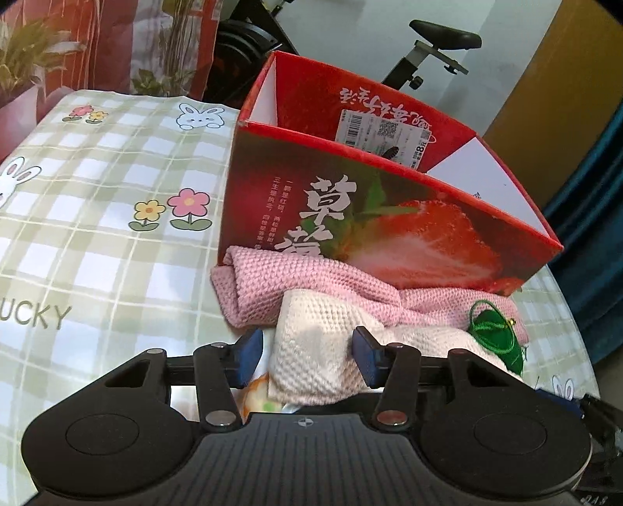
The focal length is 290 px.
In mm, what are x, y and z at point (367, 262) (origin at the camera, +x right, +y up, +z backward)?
(45, 1, -215)

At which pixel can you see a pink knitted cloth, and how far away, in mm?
(296, 280), 187 mm

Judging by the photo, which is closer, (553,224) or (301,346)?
(301,346)

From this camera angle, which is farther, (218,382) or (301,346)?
(301,346)

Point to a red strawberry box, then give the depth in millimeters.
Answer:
(389,234), 191 millimeters

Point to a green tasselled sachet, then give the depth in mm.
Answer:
(495, 339), 207 mm

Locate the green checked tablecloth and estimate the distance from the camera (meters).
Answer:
[97,241], 0.200 meters

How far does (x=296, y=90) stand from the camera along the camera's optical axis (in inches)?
12.12

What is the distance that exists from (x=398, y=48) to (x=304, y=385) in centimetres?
129.8

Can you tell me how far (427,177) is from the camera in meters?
0.157

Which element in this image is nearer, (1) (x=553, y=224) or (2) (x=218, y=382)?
(2) (x=218, y=382)

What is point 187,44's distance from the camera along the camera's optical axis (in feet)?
1.923

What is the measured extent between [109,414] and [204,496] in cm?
3.4

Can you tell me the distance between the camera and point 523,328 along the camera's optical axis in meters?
0.260

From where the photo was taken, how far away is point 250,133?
135 millimetres

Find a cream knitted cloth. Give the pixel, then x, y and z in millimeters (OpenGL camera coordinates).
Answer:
(312,343), at (3, -42, -151)

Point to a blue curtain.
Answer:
(592,234)

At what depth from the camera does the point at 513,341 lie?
0.197m

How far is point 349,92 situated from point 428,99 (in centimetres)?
104.0

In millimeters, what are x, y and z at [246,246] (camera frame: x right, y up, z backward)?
(-42, 12, -202)

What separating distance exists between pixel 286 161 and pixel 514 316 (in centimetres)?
28.4

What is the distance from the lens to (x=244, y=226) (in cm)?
18.7

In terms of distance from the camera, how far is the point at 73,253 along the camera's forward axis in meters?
0.185
